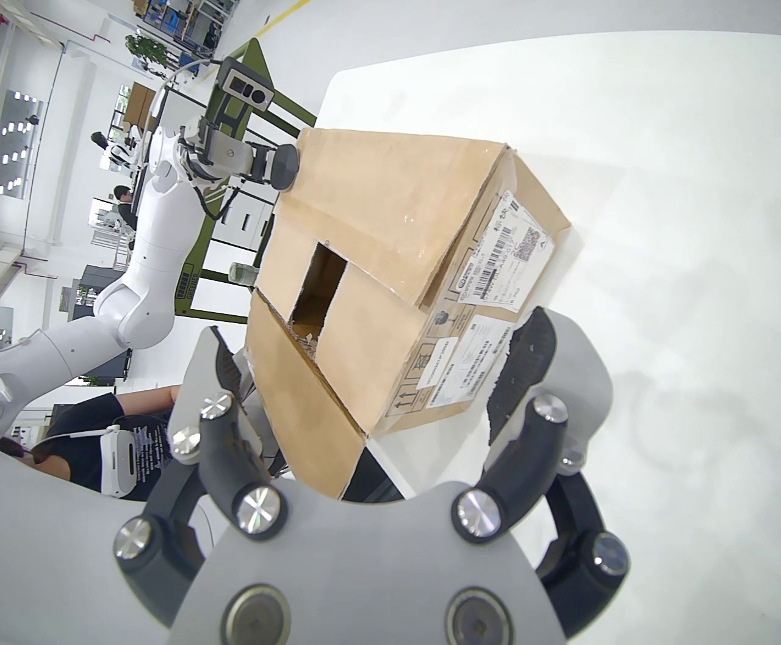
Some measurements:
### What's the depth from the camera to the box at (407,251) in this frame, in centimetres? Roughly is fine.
22 centimetres

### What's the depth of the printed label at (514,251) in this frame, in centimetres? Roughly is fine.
24 centimetres

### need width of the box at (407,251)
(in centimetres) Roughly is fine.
33 centimetres

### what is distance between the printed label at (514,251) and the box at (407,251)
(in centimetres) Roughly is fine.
9 centimetres

